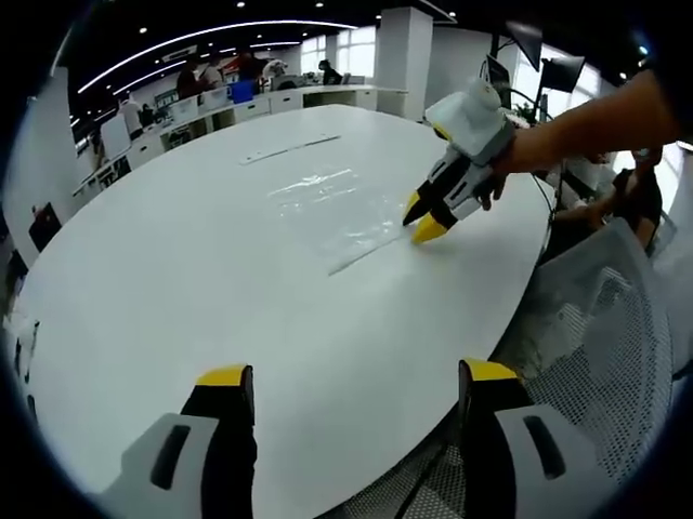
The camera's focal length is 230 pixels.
By what amount is the surface at column 399, row 260 deeper than the surface at column 444, row 136 in centimeters? Use a full sentence. Answer: Depth-wise, the surface at column 399, row 260 exceeds the surface at column 444, row 136 by 7.0 cm.
How far does the surface at column 317, row 412 lie from the point of view of this shot in centimeters? Use a full sentence. Answer: The surface at column 317, row 412 appears at a camera distance of 15.2 cm.
Which object, the surface at column 256, row 345 or the surface at column 204, row 170, has more distance to the camera? Use a full sentence. Answer: Of the surface at column 256, row 345 and the surface at column 204, row 170, the camera is farther from the surface at column 204, row 170.
